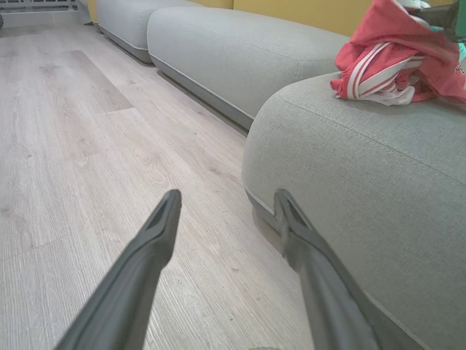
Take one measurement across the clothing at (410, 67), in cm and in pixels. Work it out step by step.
Real size ≈ 11.9 cm
Opposite edges: (406, 104), (417, 17)
Size in pixels = sqrt((417 - 406)^2 + (104 - 17)^2) = 88 px
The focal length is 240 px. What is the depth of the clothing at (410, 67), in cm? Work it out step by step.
Depth = focal length * real size / size in pixels = 240 * 11.9 / 88 = 32.5 cm
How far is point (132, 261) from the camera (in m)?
0.07
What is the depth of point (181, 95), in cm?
125.2
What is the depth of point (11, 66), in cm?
142.8
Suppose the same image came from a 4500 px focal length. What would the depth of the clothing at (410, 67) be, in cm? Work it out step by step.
Depth = focal length * real size / size in pixels = 4500 * 11.9 / 88 = 608.5 cm
